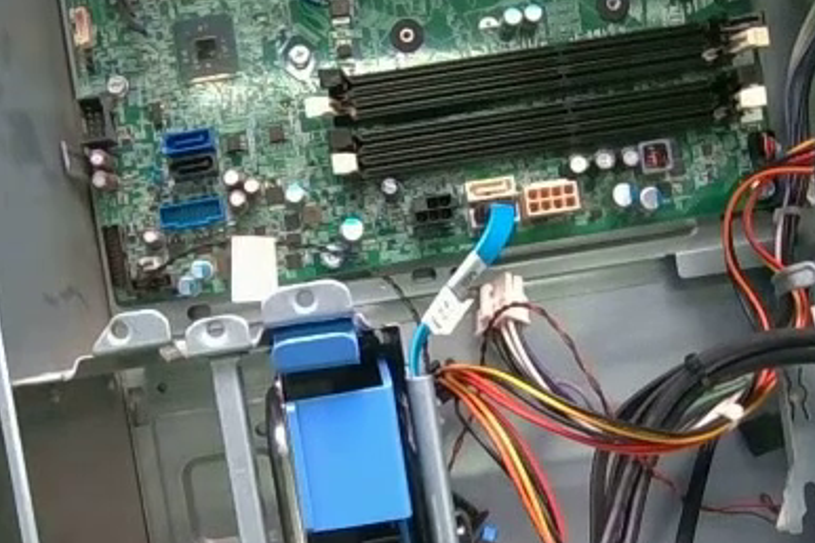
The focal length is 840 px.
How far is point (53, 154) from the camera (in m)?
0.271
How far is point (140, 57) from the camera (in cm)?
30.4
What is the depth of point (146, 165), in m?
0.305
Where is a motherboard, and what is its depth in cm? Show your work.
Pixel: (346, 43)
Endpoints: (75, 73), (756, 33)
Apparent span = √((756 − 75)² + (73 − 33)²) = 682 px
Real span ≈ 24.3 cm
Depth = focal length × real span ÷ apparent span = 840 × 24.3 ÷ 682 = 29.9 cm
